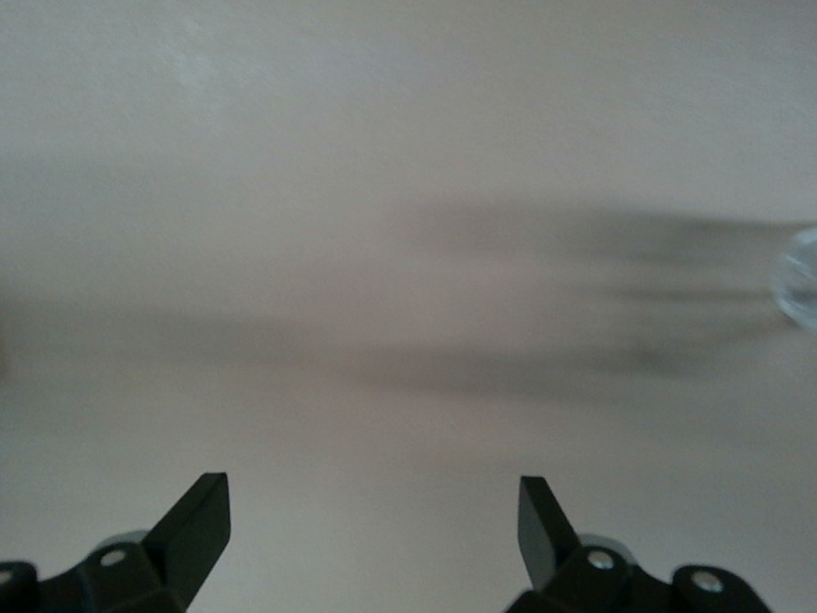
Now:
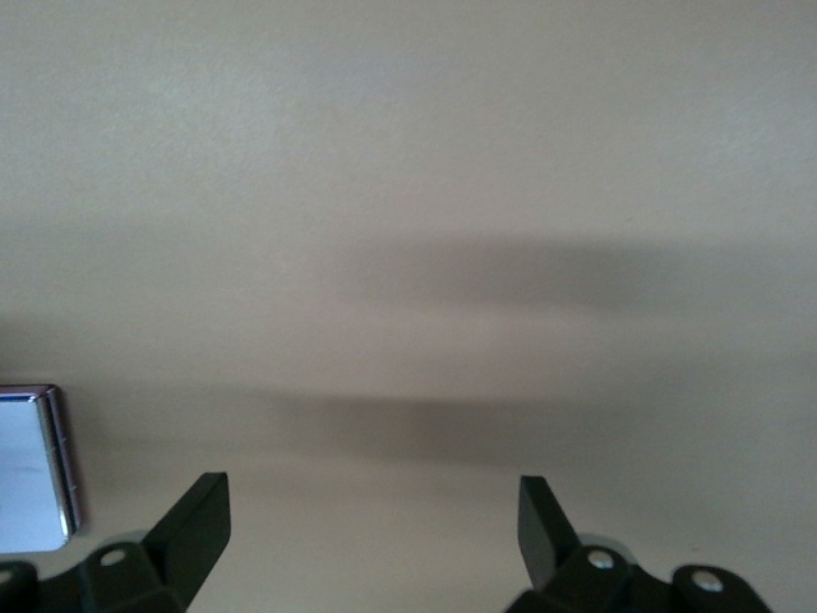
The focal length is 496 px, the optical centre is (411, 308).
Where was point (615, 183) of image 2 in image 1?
[369, 134]
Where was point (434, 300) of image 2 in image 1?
[237, 223]
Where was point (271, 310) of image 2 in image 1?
[113, 227]
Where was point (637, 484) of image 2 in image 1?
[403, 375]
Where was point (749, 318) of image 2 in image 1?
[481, 246]
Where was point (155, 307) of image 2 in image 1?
[23, 221]
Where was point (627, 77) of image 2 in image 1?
[373, 49]
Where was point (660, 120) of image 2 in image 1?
[401, 85]
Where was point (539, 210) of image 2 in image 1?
[311, 154]
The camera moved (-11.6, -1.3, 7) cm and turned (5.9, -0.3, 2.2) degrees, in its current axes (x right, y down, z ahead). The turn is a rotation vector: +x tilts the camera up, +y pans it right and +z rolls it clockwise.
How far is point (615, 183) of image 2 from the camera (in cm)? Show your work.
Same point in image 1: (369, 134)
Lens distortion: small
With the camera's turn undone = (369, 134) rotated by (-5.9, 0.3, -2.2) degrees = (367, 191)
Shift in x = 367 - 615 = -248 px
Pixels from centre = 367 - 411 = -44 px
Depth = (focal length · move right - pixels from centre · move ahead) / shift = (496 · (-11.6) - (-44) · 7) / (-248) = (-5753.6 - (-308)) / (-248) = -5445.6 / (-248) = 22.0 cm
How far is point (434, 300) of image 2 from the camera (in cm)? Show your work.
Same point in image 1: (237, 223)
Lens distortion: small
With the camera's turn undone = (237, 223) rotated by (-5.9, 0.3, -2.2) degrees = (240, 282)
Shift in x = 240 - 434 = -194 px
Pixels from centre = 240 - 411 = -171 px
Depth = (focal length · move right - pixels from centre · move ahead) / shift = (496 · (-11.6) - (-171) · 7) / (-194) = (-5753.6 - (-1197)) / (-194) = -4556.6 / (-194) = 23.5 cm
